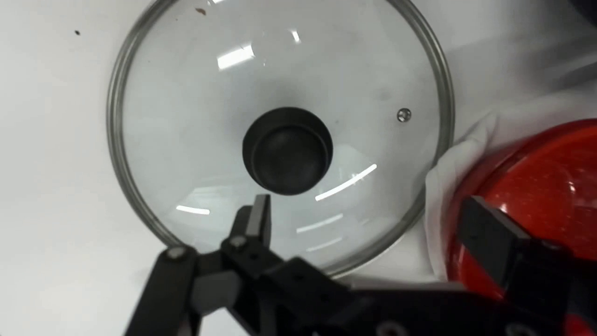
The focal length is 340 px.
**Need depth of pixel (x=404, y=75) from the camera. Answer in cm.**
It's roughly 24.8cm from the lens.

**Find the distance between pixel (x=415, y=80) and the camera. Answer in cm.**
That's 24.9cm.

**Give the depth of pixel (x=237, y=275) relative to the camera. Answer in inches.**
Depth: 4.3in.

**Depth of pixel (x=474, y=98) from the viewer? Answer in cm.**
Pixel (x=474, y=98) sits about 25.5cm away.

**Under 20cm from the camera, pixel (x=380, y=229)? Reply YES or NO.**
NO

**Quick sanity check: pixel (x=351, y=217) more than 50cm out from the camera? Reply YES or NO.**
NO

